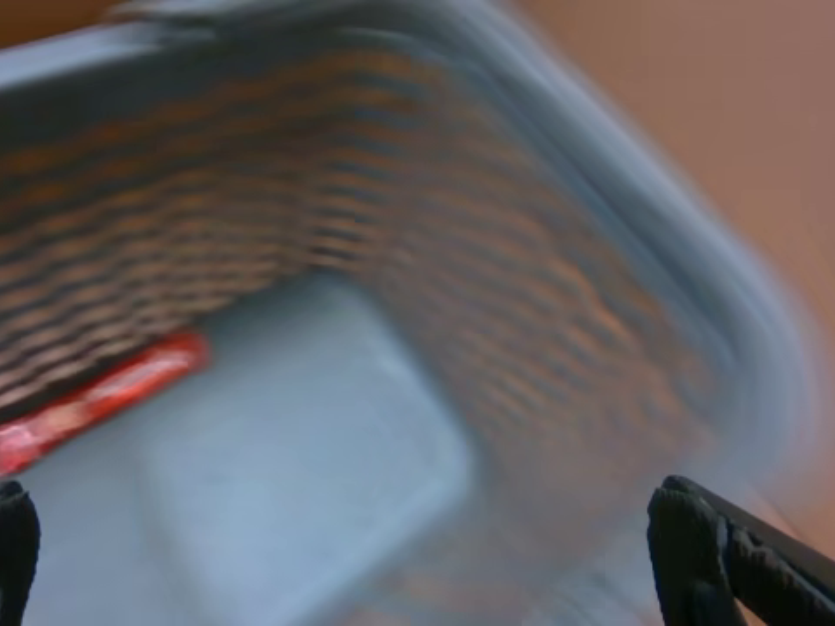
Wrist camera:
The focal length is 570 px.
1. What is the remaining forward travel for the fingers to reach the basket at (333, 181)?
31.4 cm
2. Is the basket at (333, 181) on the left or right of the gripper as seen in the photo?
left
